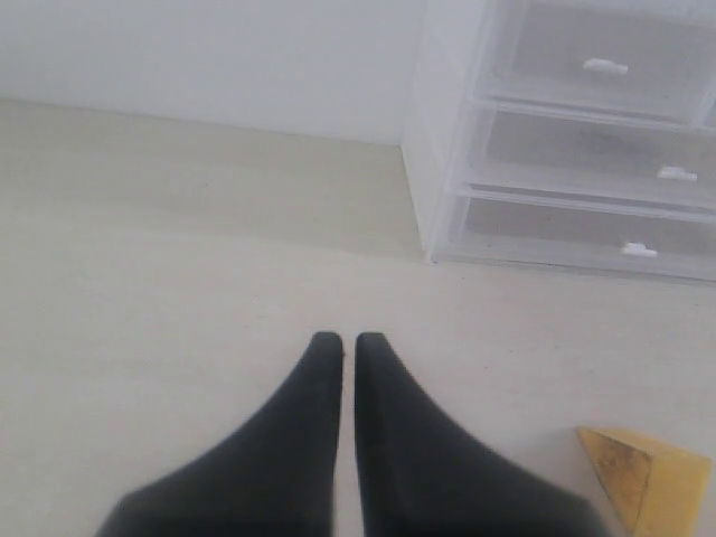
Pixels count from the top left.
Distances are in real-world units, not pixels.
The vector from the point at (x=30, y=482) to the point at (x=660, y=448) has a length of 329 millimetres.
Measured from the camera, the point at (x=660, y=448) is 304 millimetres away.
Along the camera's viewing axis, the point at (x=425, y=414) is 82 millimetres out.
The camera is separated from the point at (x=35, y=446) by 293 millimetres.
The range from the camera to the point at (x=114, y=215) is 484 millimetres.
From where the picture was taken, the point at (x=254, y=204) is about 529 millimetres away.
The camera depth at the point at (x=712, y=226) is 477 millimetres.
